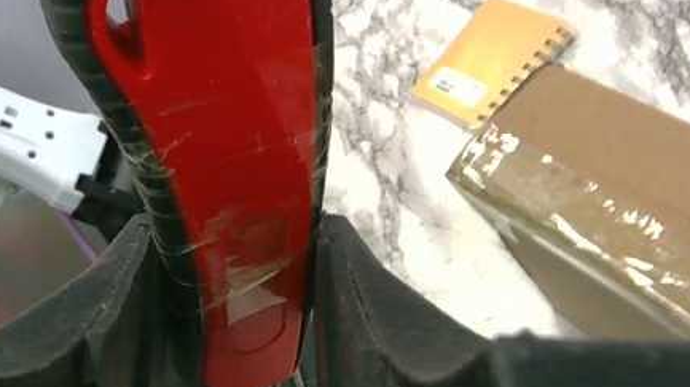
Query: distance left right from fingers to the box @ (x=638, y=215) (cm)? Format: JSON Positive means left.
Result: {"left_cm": -12.4}
